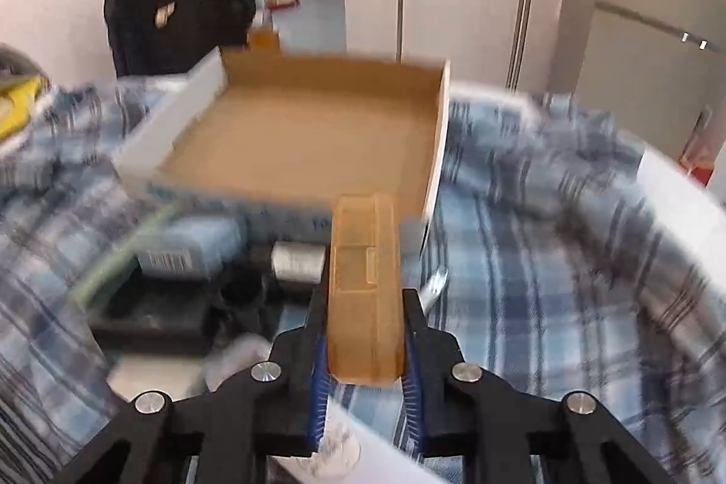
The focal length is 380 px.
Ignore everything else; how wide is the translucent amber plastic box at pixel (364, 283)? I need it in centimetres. 2 cm
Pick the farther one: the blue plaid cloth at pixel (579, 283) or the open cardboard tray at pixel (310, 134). the open cardboard tray
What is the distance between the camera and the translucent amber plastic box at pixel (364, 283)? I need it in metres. 0.10 m
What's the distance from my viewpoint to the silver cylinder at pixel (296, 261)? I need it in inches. 9 in
